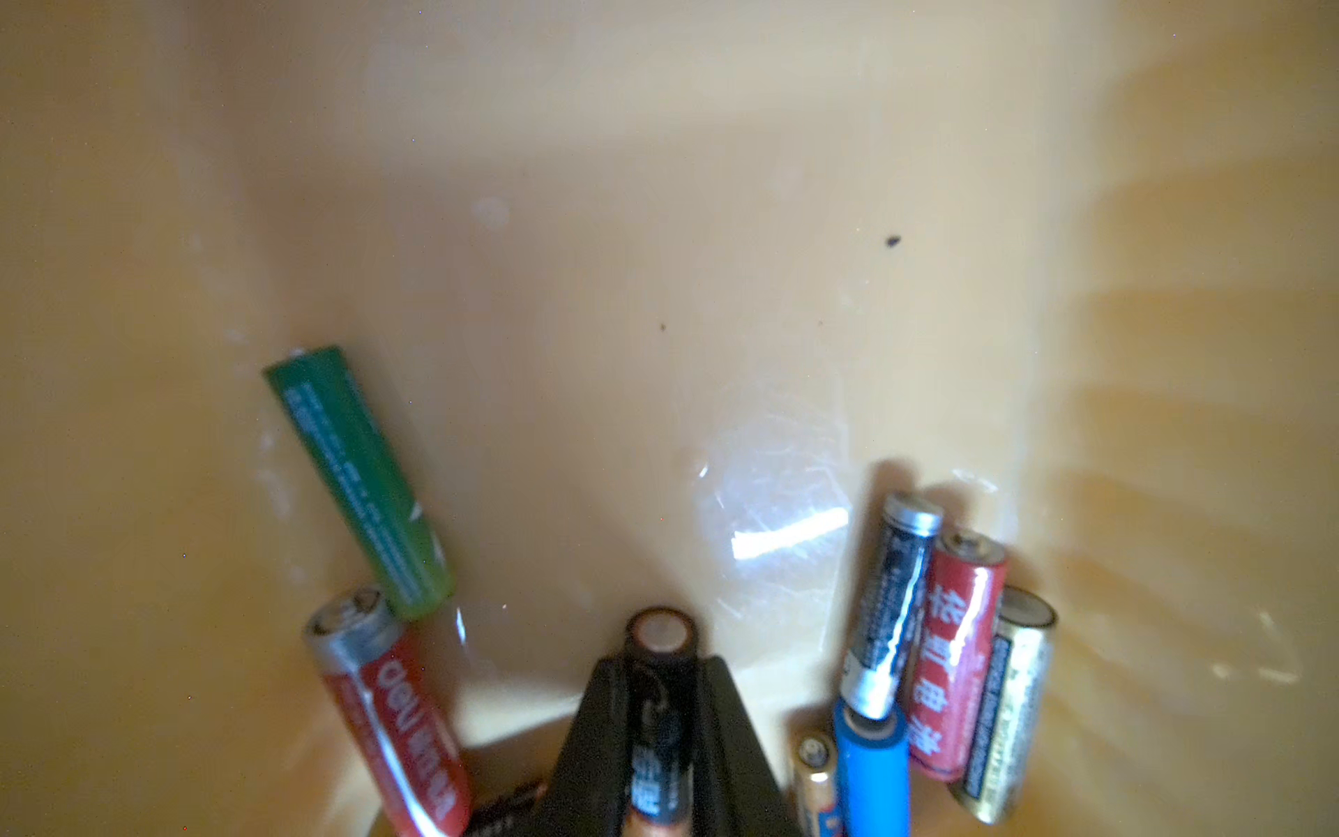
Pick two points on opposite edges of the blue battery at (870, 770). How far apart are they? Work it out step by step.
Physical span ≈ 1.4 cm
Opposite edges: (837, 772), (909, 769)
Span in the image = √((909 − 837)² + (772 − 769)²) = 72 px
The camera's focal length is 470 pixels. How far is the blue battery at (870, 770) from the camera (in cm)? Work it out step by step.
Depth = focal length × physical span / span in the image = 470 × 1.4 / 72 = 9.1 cm
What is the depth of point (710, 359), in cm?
8.2
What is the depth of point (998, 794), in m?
0.10
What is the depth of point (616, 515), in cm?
8.9
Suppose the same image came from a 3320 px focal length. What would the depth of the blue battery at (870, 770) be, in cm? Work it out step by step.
Depth = focal length × physical span / span in the image = 3320 × 1.4 / 72 = 64.6 cm
